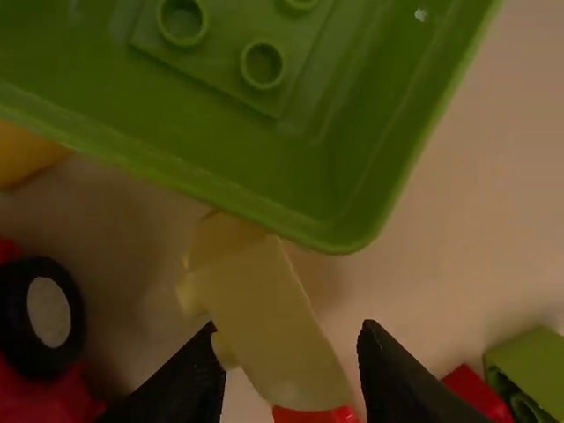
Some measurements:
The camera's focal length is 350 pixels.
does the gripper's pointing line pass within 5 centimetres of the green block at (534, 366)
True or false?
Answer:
false
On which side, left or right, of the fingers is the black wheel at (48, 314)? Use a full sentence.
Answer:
Relative to my fingers, the black wheel at (48, 314) is on my left.
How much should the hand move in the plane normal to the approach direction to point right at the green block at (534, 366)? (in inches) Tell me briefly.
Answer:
Go 3.4 inches right and 1.2 inches down.
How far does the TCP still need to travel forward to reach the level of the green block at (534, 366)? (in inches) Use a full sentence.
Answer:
Depth-wise, along the approach, the green block at (534, 366) lies in front of the fingers by 0.6 inches.
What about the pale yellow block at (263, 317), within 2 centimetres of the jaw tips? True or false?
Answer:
false
